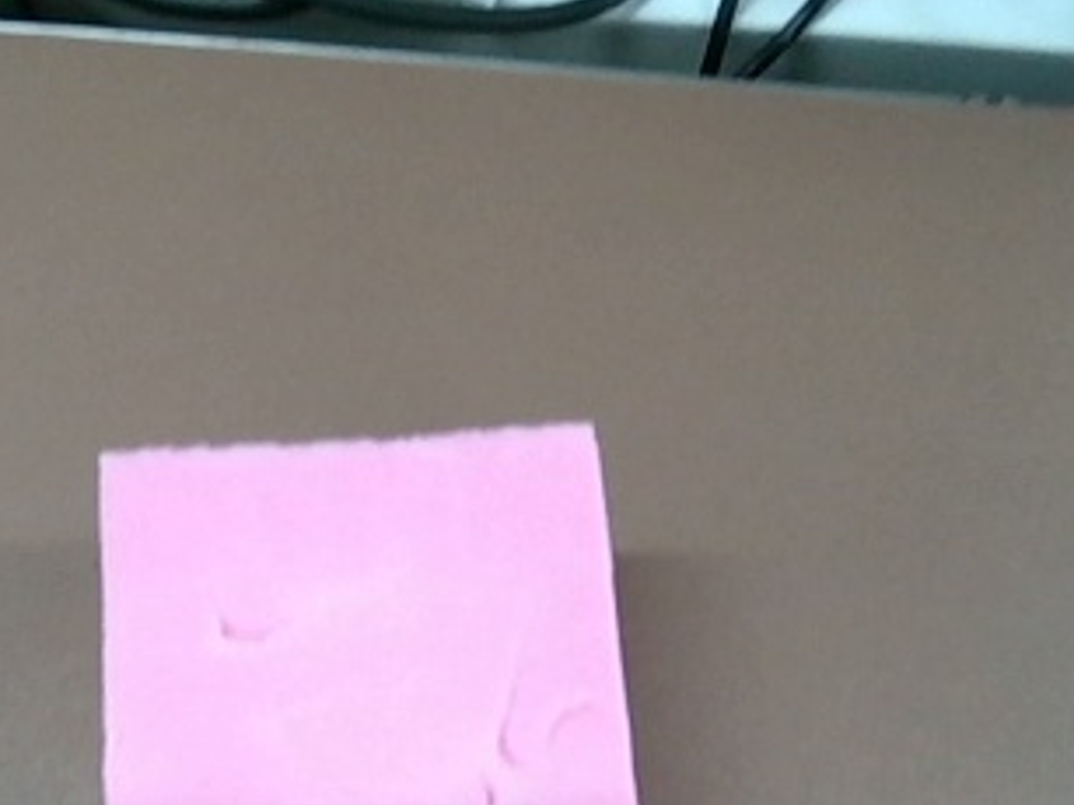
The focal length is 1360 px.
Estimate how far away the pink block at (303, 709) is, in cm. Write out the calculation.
True span ≈ 6.0 cm
Edge pixels: (108, 722), (624, 690)
Span in pixels = √((624 − 108)² + (722 − 690)²) = 517 px
Distance = focal length × true span ÷ span in pixels = 1360 × 6.0 ÷ 517 = 15.8 cm
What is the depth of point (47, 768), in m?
0.213
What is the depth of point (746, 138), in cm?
24.2
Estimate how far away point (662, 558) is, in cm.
22.1
